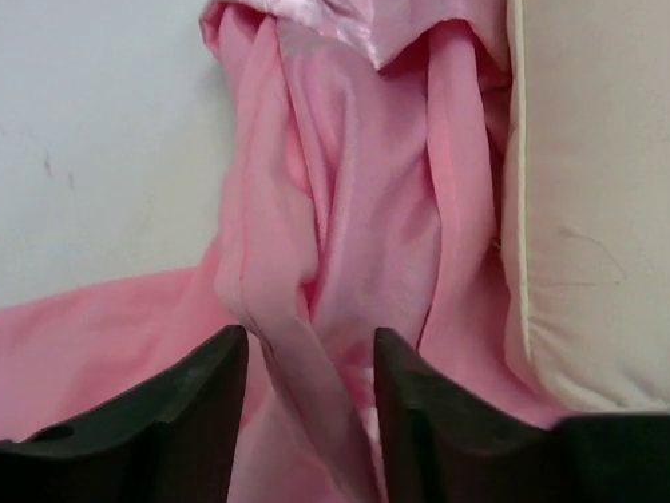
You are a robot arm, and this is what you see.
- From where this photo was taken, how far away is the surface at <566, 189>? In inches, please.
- Roughly 7.3 in from the viewpoint.
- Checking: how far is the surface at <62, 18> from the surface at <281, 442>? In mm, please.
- Somewhere around 243 mm.
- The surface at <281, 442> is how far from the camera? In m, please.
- That's 0.176 m.
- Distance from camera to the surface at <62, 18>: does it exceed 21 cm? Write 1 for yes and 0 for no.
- 1
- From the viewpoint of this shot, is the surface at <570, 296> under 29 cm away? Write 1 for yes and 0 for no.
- 1
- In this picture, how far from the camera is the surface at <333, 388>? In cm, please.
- Roughly 15.8 cm.
